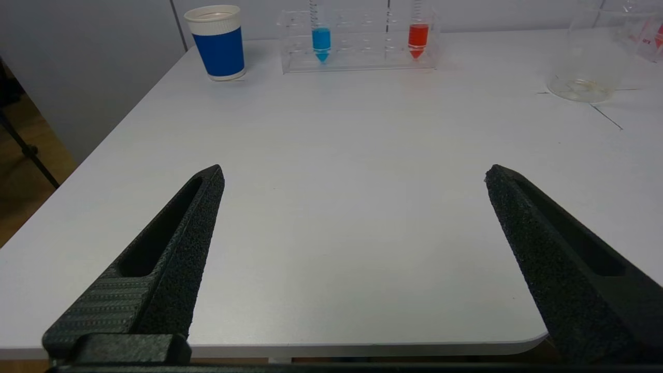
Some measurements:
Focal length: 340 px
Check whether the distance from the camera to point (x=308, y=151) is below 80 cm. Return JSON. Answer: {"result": true}
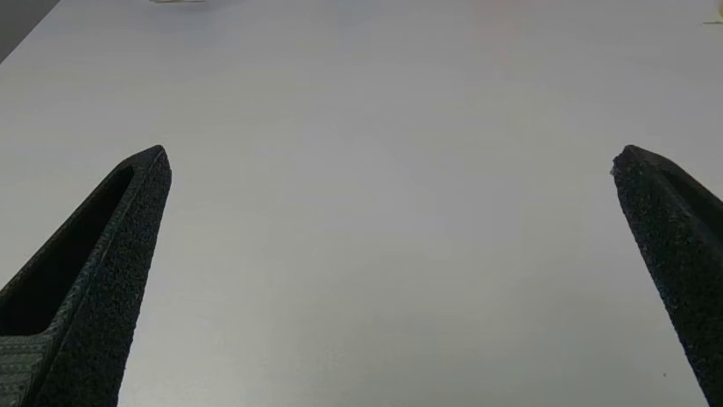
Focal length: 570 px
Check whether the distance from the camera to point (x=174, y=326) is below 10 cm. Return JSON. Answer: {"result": false}
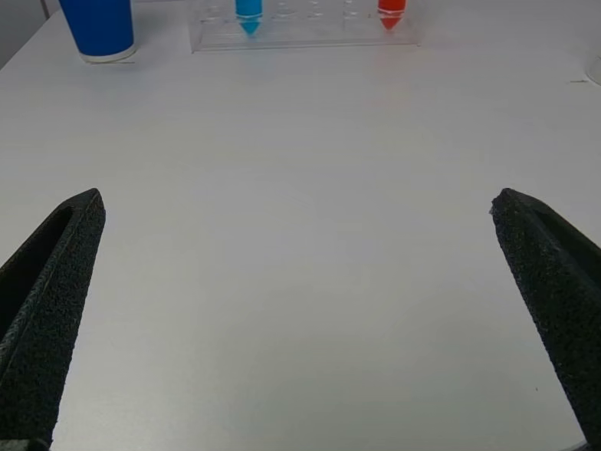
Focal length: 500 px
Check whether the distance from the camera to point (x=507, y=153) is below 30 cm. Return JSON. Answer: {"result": false}
